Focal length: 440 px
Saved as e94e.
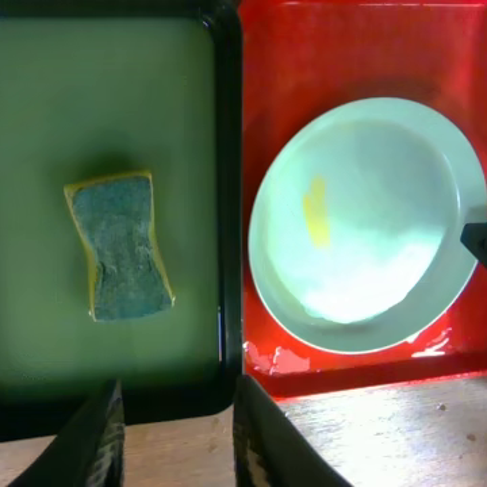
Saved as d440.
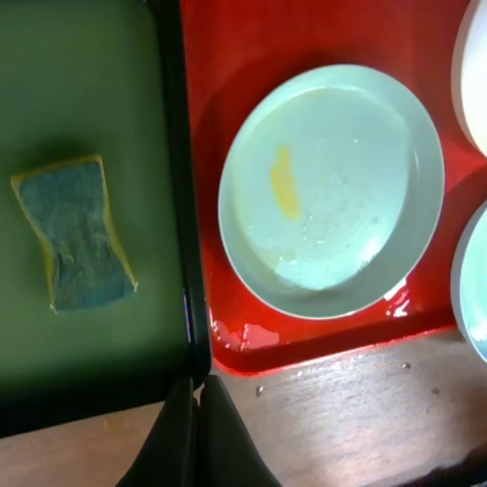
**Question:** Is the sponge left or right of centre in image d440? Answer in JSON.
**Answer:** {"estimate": "left"}

